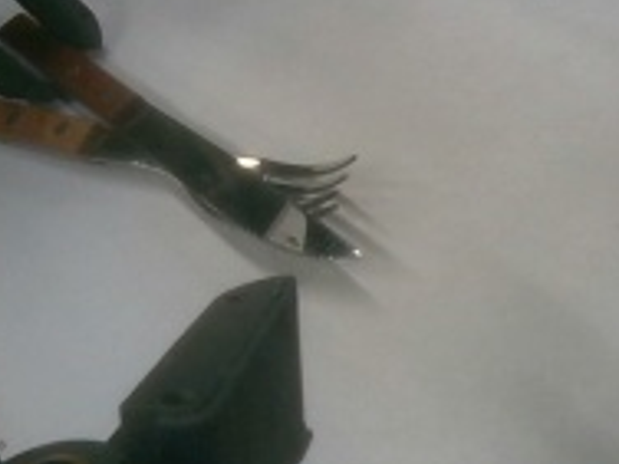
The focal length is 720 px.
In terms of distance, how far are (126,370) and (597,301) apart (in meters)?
0.125

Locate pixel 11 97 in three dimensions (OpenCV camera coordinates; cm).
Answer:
(-10.0, -4.6, 27.1)

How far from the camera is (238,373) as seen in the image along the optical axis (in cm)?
7.6

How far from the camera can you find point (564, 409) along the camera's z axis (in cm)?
14.7

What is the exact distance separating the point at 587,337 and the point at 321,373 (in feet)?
0.214

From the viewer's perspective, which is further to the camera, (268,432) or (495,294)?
(495,294)

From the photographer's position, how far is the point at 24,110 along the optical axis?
26.7 centimetres

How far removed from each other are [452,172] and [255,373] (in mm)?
125

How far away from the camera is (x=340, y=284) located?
7.43 inches

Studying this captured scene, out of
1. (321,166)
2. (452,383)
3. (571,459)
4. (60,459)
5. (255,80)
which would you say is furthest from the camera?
(255,80)

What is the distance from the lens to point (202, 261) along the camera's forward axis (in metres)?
0.213

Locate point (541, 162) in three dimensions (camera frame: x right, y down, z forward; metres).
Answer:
(0.061, -0.018, 0.183)

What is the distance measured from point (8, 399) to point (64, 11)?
138 mm

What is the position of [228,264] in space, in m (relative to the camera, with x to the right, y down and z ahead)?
(-0.022, 0.010, 0.208)

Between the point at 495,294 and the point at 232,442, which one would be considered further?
the point at 495,294

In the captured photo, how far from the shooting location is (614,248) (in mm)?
162

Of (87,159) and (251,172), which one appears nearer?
(251,172)

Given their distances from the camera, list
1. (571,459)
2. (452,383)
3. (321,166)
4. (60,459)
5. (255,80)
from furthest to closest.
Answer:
1. (255,80)
2. (321,166)
3. (452,383)
4. (571,459)
5. (60,459)

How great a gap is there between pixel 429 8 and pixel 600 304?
119mm

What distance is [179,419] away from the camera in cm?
6.8

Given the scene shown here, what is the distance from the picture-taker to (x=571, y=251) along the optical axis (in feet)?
0.544

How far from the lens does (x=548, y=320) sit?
16.0 centimetres
